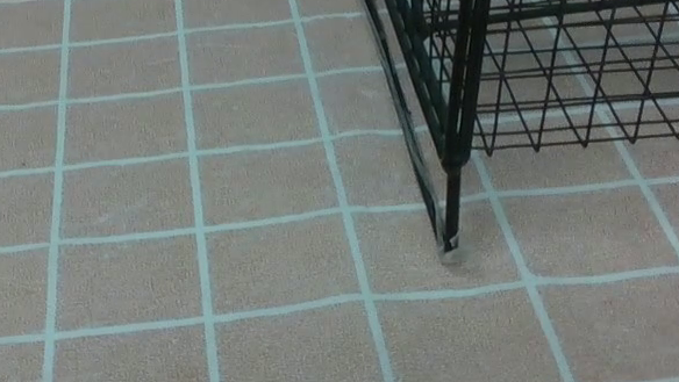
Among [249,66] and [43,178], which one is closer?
[43,178]

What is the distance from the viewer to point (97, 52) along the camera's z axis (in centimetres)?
41.5

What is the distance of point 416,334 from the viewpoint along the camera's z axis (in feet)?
1.01

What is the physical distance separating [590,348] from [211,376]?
0.11 m

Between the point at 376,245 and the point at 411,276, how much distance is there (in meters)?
0.02

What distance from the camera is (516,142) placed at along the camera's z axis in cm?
37.7

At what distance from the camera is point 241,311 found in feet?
1.03

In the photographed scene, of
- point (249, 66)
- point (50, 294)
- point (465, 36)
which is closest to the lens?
point (465, 36)

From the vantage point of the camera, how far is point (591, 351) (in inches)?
12.09

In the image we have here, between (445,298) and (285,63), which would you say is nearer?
(445,298)

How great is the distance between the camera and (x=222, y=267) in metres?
0.33

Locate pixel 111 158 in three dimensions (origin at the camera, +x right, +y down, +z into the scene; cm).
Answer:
(-8.1, -1.2, 36.6)

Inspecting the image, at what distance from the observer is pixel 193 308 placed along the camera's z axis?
314mm

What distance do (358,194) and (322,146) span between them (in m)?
0.03

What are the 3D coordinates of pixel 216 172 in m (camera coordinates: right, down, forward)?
(-0.042, -0.007, 0.361)

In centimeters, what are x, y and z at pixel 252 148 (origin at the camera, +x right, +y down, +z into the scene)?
(-3.1, -1.5, 37.3)

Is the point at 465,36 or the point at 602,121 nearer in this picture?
the point at 465,36

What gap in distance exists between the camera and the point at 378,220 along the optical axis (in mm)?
345

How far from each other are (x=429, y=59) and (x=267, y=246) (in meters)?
0.08

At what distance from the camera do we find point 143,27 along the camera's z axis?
16.91 inches

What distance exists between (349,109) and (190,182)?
69 millimetres

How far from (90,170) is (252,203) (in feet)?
0.20

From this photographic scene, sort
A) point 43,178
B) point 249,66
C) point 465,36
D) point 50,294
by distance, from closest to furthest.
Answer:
point 465,36
point 50,294
point 43,178
point 249,66
